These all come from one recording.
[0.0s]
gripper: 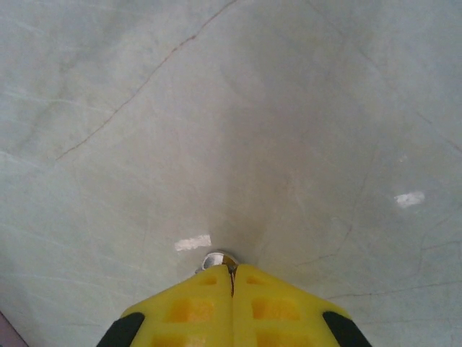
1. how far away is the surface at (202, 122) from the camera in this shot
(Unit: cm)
approx. 7.5 cm
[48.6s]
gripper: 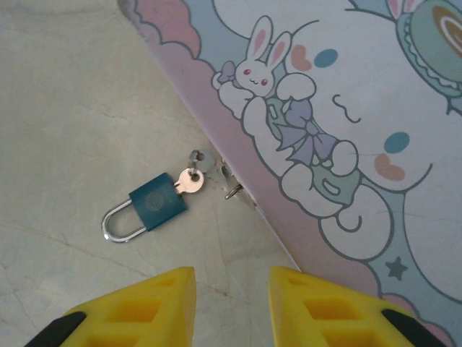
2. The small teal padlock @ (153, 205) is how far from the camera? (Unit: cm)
approx. 15.3 cm
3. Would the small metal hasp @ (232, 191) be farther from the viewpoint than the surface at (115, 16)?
no
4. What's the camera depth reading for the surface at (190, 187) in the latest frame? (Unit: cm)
approx. 16.0 cm
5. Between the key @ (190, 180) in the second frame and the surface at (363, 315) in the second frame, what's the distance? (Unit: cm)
approx. 11.4 cm
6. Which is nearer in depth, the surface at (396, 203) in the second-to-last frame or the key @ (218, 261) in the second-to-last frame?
the surface at (396, 203) in the second-to-last frame
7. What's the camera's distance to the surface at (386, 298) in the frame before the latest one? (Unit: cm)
approx. 8.7 cm
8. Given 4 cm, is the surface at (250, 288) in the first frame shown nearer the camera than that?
no
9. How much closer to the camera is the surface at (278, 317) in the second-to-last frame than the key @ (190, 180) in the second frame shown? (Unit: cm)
8.7 cm
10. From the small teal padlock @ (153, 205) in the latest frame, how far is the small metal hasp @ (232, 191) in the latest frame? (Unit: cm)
approx. 4.4 cm
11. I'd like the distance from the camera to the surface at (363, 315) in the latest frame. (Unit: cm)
approx. 6.2 cm
